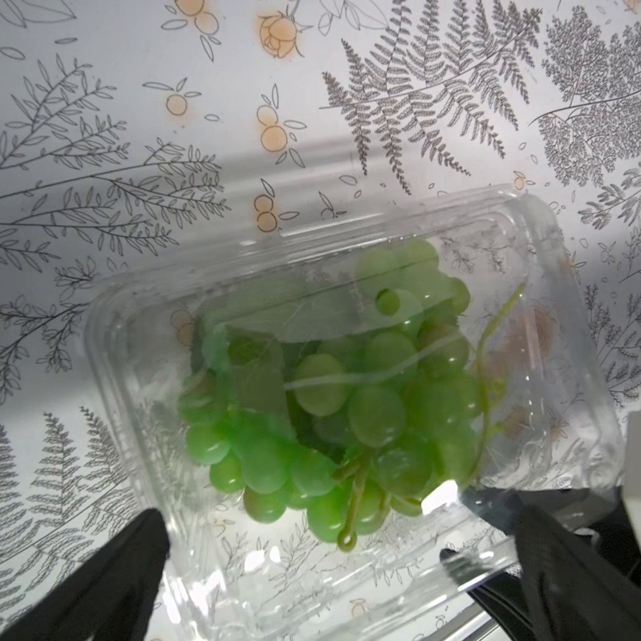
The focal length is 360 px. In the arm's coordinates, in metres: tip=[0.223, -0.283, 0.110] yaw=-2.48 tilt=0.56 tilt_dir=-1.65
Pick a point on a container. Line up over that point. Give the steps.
Container: pixel (254, 581)
Where the gripper would land: (264, 414)
Offset right in the picture: about -0.005 m
Offset up in the picture: about -0.082 m
Picture right, in the arm's axes = (cos(yaw), sin(yaw)) = (cos(-2.48), sin(-2.48)) = (-0.789, -0.614)
Picture up, in the arm's axes = (-sin(yaw), cos(yaw)) = (0.614, -0.789)
Move = offset right * picture right + offset up * picture up = -0.005 * (-0.789, -0.614) + (-0.082) * (0.614, -0.789) = (-0.046, 0.068) m
New position = tip + move = (0.223, -0.283) + (-0.046, 0.068) = (0.177, -0.215) m
Distance to move = sqrt((-0.046)^2 + 0.068^2) = 0.082 m
Lined up before the move (within 0.02 m)? 0.082 >= 0.02, so no
